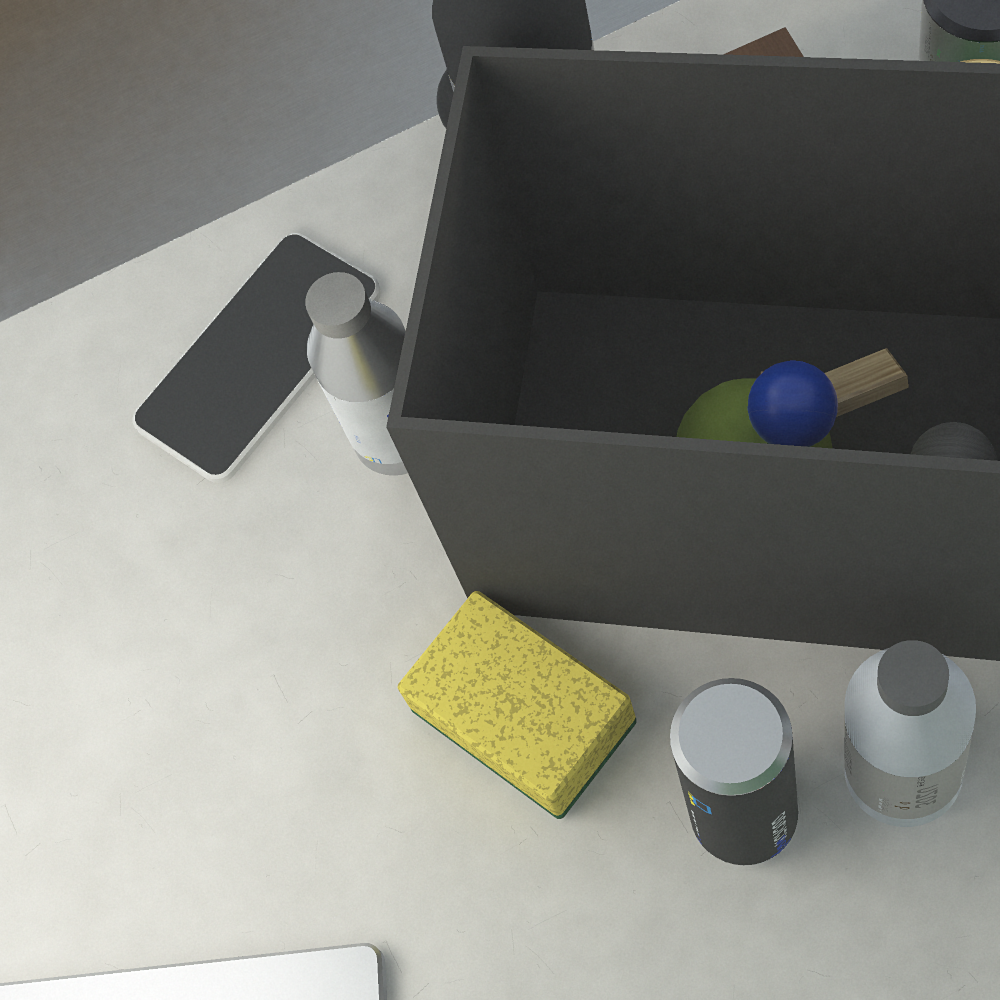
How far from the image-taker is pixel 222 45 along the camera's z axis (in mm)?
2193

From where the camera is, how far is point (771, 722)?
0.84 meters

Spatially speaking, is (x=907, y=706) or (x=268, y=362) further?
(x=268, y=362)

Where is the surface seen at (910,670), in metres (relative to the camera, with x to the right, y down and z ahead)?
(0.175, 0.073, 0.828)

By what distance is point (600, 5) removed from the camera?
2132 mm

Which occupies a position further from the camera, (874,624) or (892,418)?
(892,418)

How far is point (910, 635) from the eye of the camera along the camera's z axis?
0.96 metres

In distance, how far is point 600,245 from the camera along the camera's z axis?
1.04m

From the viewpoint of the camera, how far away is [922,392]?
3.401 feet

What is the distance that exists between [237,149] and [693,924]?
1.38 metres

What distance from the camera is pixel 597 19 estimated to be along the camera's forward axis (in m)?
2.12

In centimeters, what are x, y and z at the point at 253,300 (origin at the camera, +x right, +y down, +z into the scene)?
(-14.3, -11.6, 112.2)

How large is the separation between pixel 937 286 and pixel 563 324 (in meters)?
0.21

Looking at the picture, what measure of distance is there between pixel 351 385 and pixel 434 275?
0.404 feet

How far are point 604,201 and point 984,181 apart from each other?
0.631ft

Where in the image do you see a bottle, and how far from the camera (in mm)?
(357,364), 967 mm

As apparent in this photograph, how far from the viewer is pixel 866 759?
34.37 inches

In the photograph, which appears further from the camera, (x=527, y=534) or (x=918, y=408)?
(x=918, y=408)
